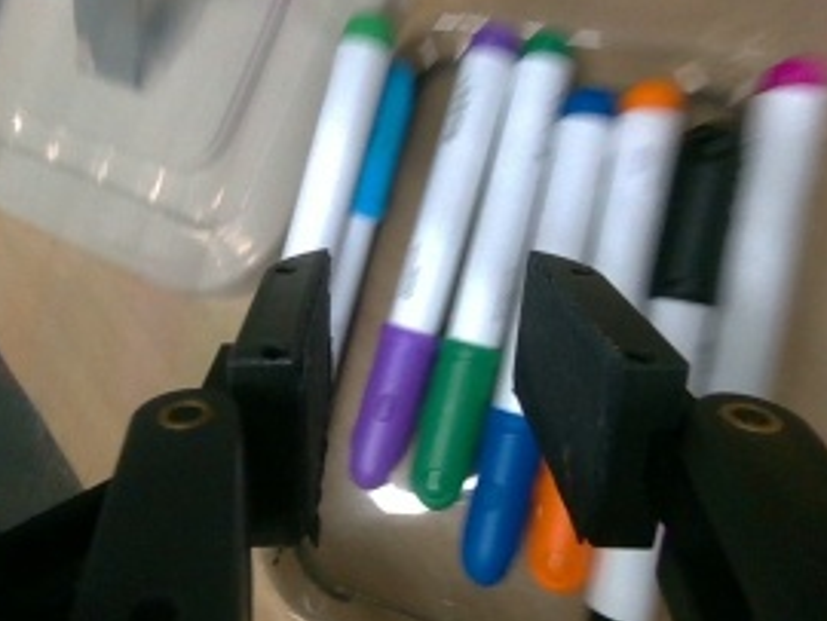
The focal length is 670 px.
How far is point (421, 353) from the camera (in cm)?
18.6
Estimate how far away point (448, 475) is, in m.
0.180
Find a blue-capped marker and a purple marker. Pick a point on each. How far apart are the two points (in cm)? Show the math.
Blue-capped marker: pixel (580, 136), depth ~ 17.8 cm
Purple marker: pixel (408, 338), depth ~ 18.6 cm
Difference across the image ~ 7.1 cm
Depth difference = 18.6 - 17.8 = 0.8 cm
Straight-line distance = sqrt(difference across the image**2 + depth difference**2) = sqrt(7.1**2 + 0.8**2) = 7.1 cm
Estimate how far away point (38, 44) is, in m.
0.249
